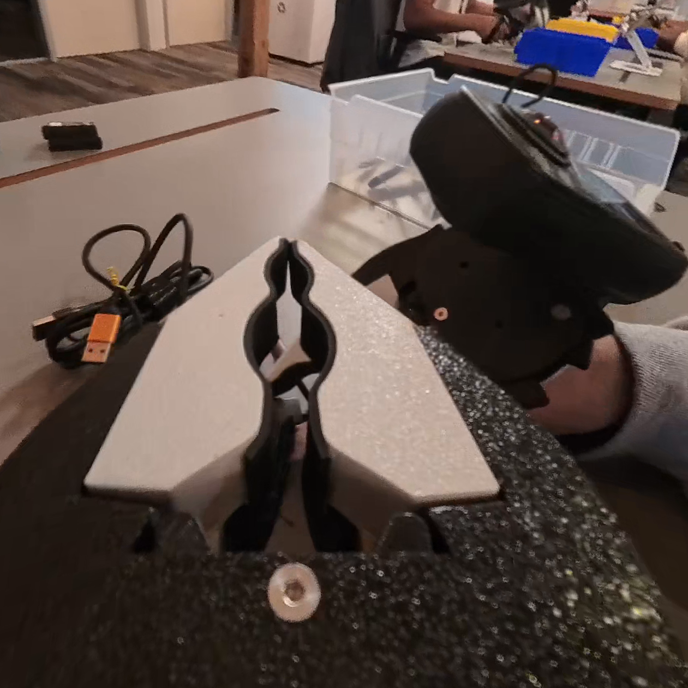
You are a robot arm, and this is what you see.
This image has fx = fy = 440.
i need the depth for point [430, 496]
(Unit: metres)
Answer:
It's 0.069 metres away.
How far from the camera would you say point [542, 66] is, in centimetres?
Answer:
Maybe 140.6 centimetres.
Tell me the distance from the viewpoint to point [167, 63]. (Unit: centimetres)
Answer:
That's 344.4 centimetres.
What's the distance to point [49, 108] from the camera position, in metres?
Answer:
I'd estimate 2.317 metres.
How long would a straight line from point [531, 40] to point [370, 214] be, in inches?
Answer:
62.3 inches
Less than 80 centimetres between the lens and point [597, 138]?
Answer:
yes
